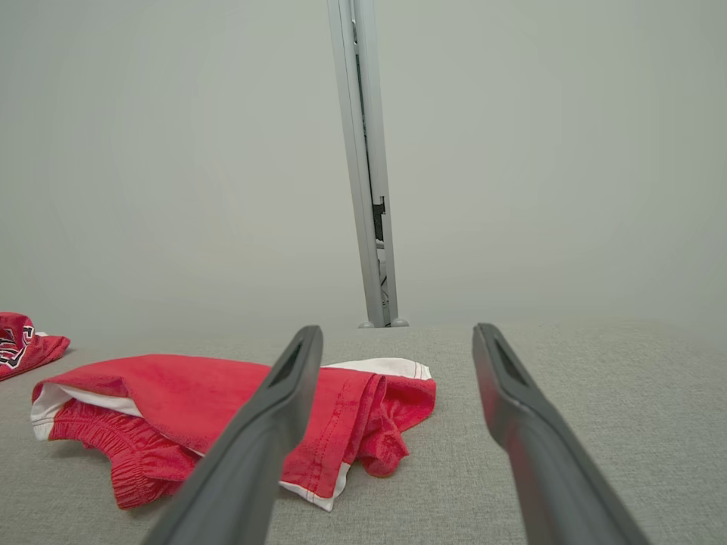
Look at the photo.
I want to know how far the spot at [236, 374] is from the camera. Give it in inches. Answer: 11.5 in.
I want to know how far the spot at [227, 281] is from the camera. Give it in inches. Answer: 31.0 in.
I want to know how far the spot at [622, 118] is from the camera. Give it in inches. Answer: 23.3 in.
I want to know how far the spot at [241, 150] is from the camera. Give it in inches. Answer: 27.3 in.
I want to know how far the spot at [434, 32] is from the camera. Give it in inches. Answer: 23.2 in.
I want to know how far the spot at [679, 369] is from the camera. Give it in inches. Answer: 13.5 in.
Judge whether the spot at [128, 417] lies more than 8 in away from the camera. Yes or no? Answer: Yes.
